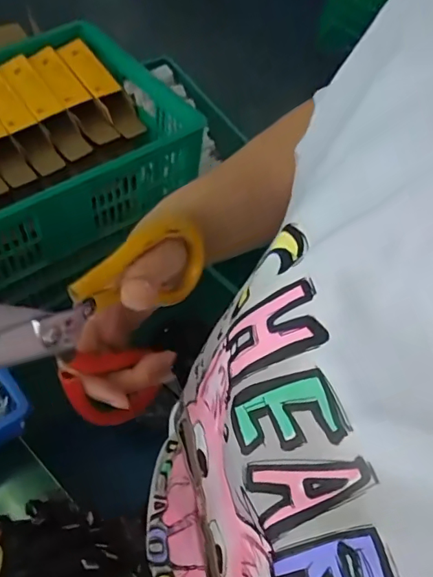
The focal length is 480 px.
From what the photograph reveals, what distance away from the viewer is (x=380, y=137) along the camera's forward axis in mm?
234

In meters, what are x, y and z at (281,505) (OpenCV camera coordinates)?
(0.026, 0.088, 0.185)

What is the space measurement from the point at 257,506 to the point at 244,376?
0.190 feet

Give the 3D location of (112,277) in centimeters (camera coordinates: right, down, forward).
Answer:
(-5.7, -0.3, 26.1)

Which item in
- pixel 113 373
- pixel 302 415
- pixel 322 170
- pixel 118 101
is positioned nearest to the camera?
pixel 302 415

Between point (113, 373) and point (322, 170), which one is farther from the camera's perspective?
point (113, 373)

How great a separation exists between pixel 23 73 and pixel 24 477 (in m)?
0.876

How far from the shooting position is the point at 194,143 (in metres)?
1.034

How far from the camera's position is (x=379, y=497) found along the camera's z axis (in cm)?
17.2

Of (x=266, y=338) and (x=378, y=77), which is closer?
(x=266, y=338)

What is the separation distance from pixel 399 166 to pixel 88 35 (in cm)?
117.7

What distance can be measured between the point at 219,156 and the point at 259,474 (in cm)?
171.2

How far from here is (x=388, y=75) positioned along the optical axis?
24.5 cm

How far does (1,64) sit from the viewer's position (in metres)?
1.114

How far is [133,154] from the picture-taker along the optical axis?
3.074 feet

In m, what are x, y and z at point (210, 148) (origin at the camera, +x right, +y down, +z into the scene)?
(-0.041, -0.437, 1.803)

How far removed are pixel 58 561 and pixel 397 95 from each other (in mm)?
277

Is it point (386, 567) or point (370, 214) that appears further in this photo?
point (370, 214)

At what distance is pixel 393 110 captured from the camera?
23.5cm

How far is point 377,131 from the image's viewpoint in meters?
0.236

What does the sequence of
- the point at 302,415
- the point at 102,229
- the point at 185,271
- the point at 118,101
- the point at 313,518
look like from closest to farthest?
the point at 313,518, the point at 302,415, the point at 185,271, the point at 102,229, the point at 118,101

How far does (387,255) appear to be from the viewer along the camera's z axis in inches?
8.03

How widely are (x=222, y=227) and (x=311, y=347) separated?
17.9cm
